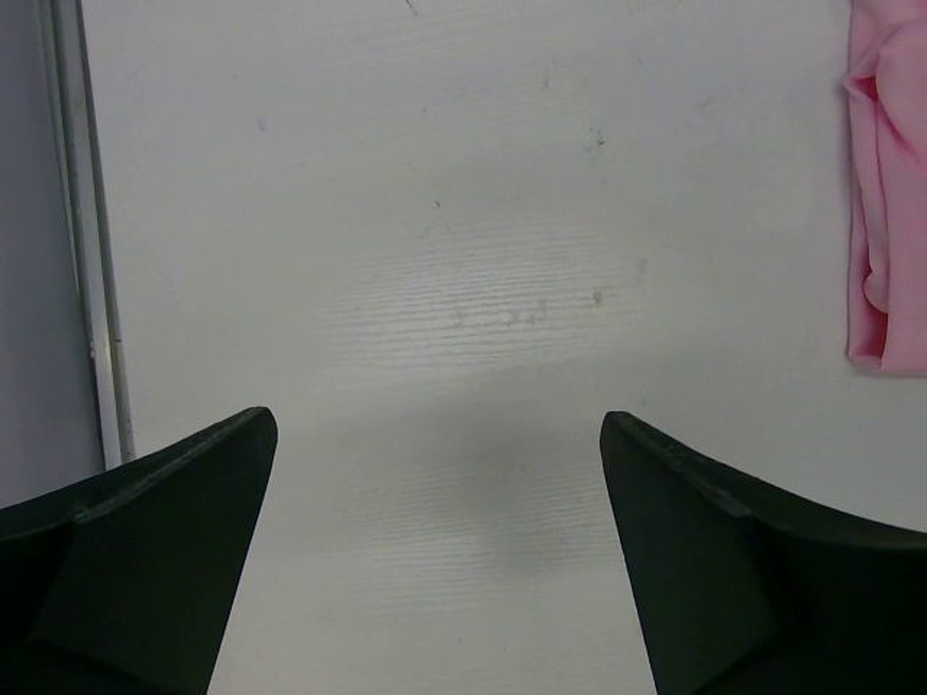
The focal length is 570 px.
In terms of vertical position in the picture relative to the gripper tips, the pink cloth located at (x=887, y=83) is further up.
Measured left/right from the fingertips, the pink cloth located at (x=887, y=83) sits 22.2 cm right.
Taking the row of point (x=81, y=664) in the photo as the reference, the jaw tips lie above it.
